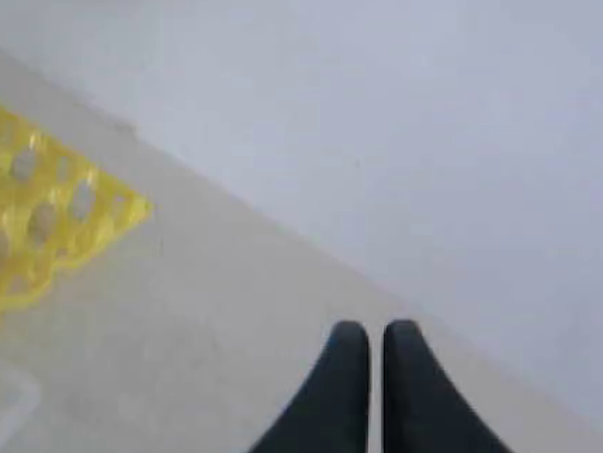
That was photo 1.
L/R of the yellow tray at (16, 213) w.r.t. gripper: left
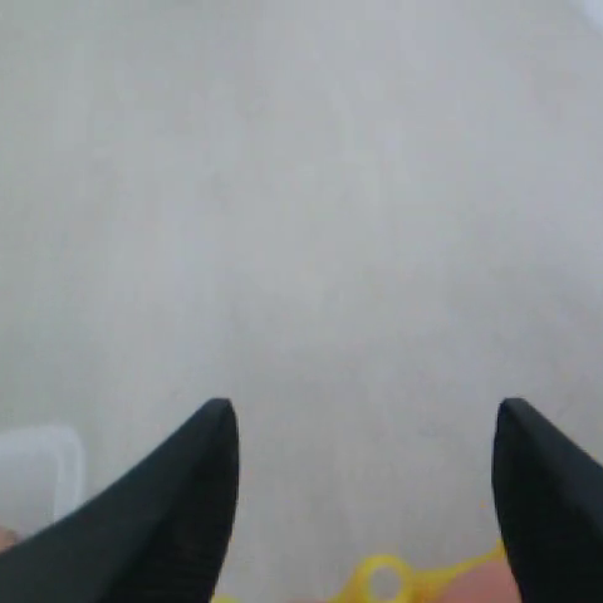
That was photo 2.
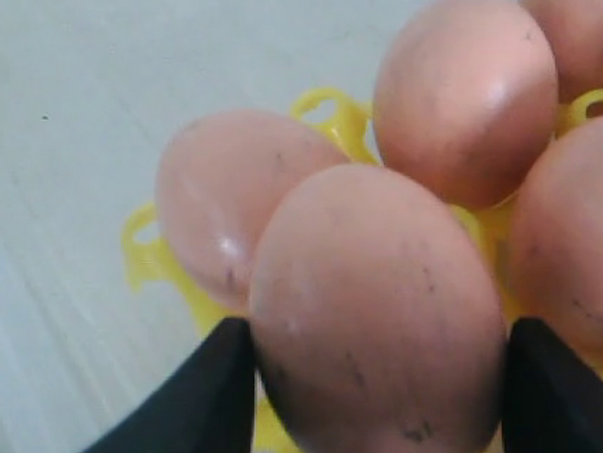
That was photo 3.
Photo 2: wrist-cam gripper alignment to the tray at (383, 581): 0.005 m to the right and 0.099 m down
